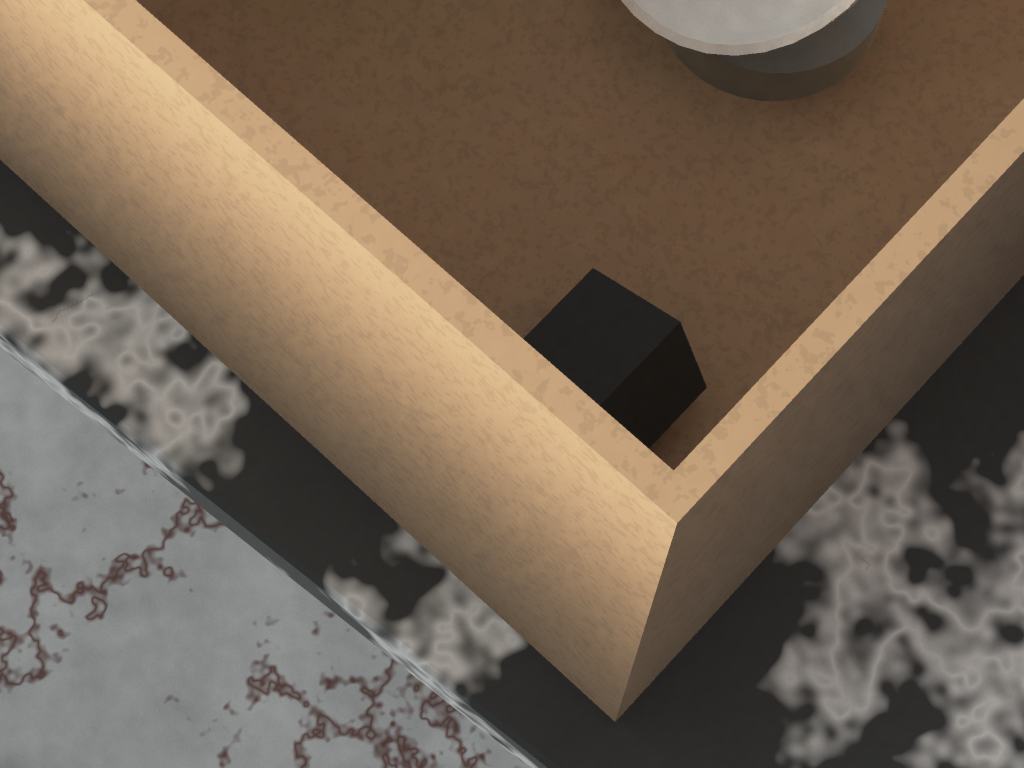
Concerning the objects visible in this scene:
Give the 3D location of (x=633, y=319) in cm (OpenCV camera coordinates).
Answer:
(3.4, -1.8, 59.3)

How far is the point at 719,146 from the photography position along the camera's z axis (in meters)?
0.653

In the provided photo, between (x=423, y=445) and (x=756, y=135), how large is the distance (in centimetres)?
19.8

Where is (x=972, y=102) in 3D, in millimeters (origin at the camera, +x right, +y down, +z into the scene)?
(142, -87, 658)

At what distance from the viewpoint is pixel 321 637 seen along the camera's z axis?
130.3 cm

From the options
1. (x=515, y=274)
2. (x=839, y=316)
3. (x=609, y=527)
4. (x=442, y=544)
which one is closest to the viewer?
(x=839, y=316)

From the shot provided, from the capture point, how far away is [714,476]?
394 mm

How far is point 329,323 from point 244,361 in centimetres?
12.6

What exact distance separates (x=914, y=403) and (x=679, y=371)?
0.260 ft

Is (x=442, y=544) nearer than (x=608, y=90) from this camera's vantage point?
Yes

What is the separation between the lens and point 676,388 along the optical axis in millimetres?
602

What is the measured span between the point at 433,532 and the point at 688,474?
0.201 m

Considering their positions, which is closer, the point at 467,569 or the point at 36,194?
the point at 467,569

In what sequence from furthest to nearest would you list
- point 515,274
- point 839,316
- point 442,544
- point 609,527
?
point 515,274 → point 442,544 → point 609,527 → point 839,316

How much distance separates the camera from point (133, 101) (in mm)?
459

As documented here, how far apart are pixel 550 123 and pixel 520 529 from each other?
0.639 ft

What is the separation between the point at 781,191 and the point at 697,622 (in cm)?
14.3

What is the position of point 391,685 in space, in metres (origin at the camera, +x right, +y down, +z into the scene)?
(-0.073, 0.183, 1.294)

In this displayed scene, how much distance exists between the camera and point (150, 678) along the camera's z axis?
4.246 feet

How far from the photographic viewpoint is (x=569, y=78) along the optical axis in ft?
2.165

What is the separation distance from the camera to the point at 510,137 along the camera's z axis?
2.143 feet

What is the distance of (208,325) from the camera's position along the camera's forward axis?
602 mm
